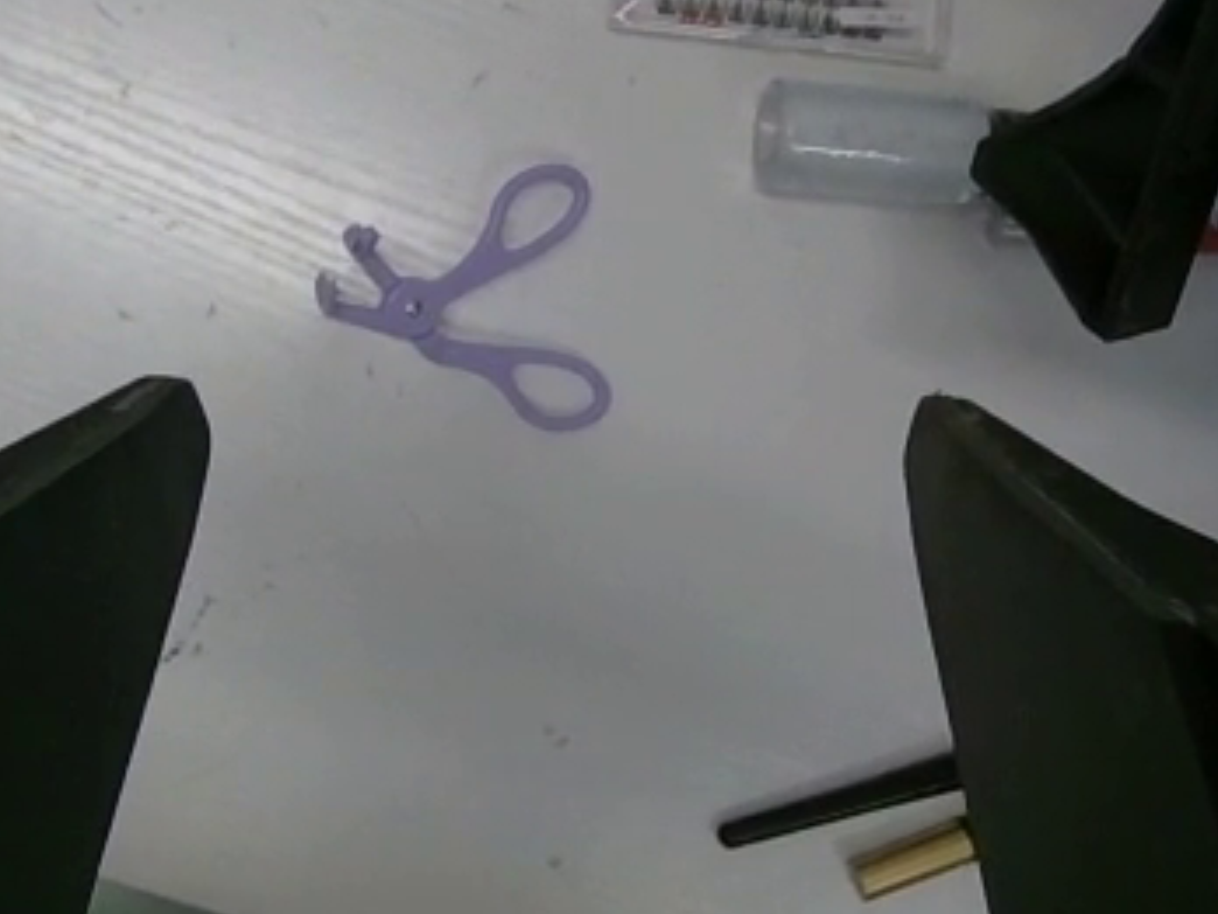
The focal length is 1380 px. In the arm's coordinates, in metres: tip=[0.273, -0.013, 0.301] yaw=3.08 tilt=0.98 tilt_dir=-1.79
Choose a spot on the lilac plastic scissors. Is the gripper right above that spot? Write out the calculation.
Lilac plastic scissors: pixel (411, 309)
Going straight down, the gripper lands at: (387, 382)
Offset right in the image: about 0.007 m
Offset up in the image: about 0.022 m
Image right, in the arm's axes = (cos(yaw), sin(yaw)) = (cos(3.08), sin(3.08)) = (-0.998, 0.062)
Image up, in the arm's axes = (-sin(yaw), cos(yaw)) = (-0.062, -0.998)
Move = offset right * image right + offset up * image up = 0.007 * (-0.998, 0.062) + 0.022 * (-0.062, -0.998) = (-0.008, -0.022) m
Target = tip + move = (0.273, -0.013) + (-0.008, -0.022) = (0.265, -0.035) m
Length of the move = sqrt((-0.008)^2 + (-0.022)^2) = 0.023 m
Lined up (within 0.02 m)? 0.023 >= 0.02, so no
